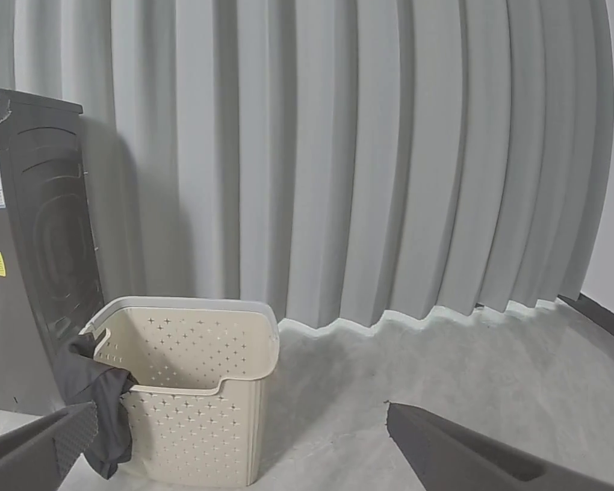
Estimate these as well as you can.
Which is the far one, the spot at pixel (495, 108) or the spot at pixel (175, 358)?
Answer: The spot at pixel (495, 108).
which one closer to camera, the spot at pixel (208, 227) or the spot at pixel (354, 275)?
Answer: The spot at pixel (208, 227).
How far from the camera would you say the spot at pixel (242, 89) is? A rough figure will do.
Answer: ~36in.
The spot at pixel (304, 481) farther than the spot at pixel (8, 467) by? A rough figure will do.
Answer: ~23in.
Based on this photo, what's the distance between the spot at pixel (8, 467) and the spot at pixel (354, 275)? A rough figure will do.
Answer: ~47in.
